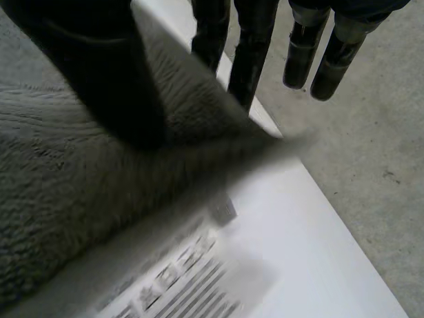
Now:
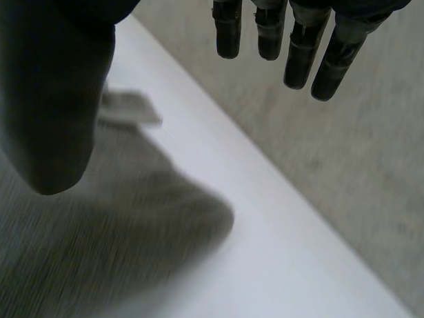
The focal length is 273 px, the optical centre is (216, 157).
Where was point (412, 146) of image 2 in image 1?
[420, 73]
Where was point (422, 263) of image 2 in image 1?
[404, 217]
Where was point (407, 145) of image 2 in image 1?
[414, 72]
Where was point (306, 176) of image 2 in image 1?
[287, 105]
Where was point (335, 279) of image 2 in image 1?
[297, 218]
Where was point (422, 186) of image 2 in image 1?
[423, 124]
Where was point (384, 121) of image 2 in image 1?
[391, 39]
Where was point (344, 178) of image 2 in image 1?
[331, 110]
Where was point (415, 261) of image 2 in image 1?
[396, 214]
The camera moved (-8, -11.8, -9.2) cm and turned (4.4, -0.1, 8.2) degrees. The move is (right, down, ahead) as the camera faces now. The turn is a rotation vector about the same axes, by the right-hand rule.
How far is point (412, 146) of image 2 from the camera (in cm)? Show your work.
Same point in image 1: (420, 73)
Lens distortion: small
With the camera's turn undone = (420, 73) rotated by (-4.4, 0.1, -8.2) degrees = (404, 68)
Shift in y = 68 - 146 = -78 px
Pixels from centre = 68 - 157 = -89 px
Depth = (focal length * move down - pixels from centre * move ahead) / shift = (273 * (-11.8) - (-89) * (-9.2)) / (-78) = (-3221.4 - 818.8) / (-78) = -4040.2 / (-78) = 51.8 cm
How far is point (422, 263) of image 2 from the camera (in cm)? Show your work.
Same point in image 1: (404, 217)
Lens distortion: small
With the camera's turn undone = (404, 217) rotated by (-4.4, 0.1, -8.2) degrees = (416, 211)
Shift in y = 211 - 263 = -52 px
Pixels from centre = 211 - 157 = 54 px
Depth = (focal length * move down - pixels from centre * move ahead) / shift = (273 * (-11.8) - 54 * (-9.2)) / (-52) = (-3221.4 - (-496.8)) / (-52) = -2724.6 / (-52) = 52.4 cm
